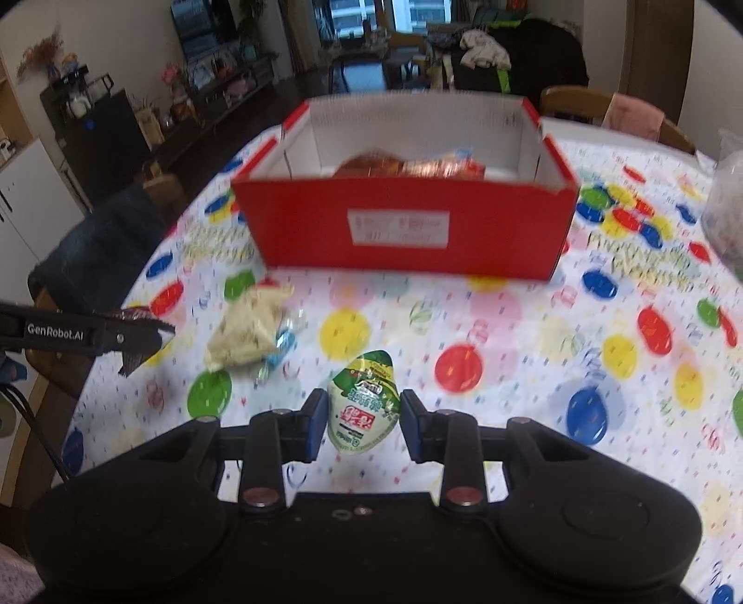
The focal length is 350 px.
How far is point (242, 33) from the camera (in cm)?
294.9
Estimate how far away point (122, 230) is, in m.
0.496
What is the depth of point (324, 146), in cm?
43.0
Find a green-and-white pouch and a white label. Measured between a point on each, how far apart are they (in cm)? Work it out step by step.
Green-and-white pouch: at (365, 402), depth ≈ 13.9 cm
White label: at (400, 228), depth ≈ 27.1 cm
Gap in the image plane ≈ 11.0 cm
Depth gap = 27.1 - 13.9 = 13.2 cm
Distance = √(gap in the image plane² + depth gap²) = √(11.0² + 13.2²) = 17.2 cm
